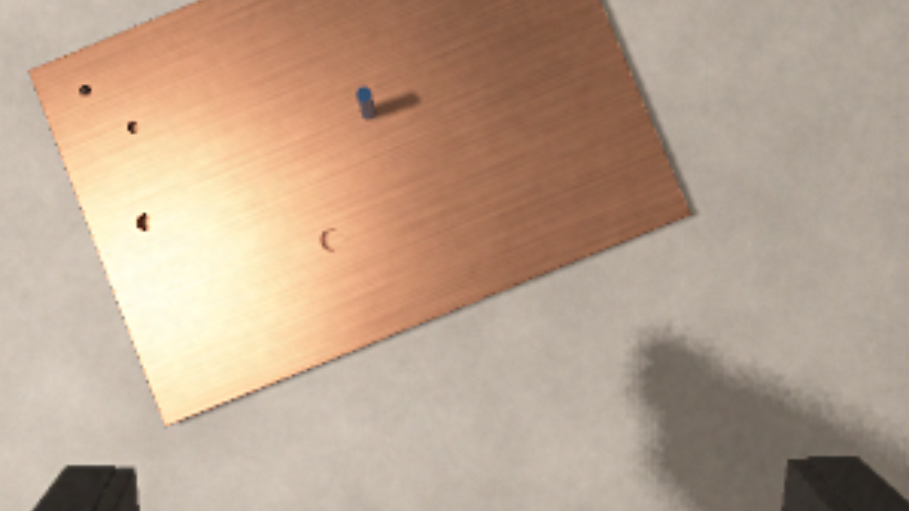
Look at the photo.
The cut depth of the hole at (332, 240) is 4 millimetres.
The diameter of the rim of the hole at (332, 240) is 9 millimetres.
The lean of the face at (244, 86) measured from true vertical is 90 deg.
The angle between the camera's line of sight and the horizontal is 87 deg.
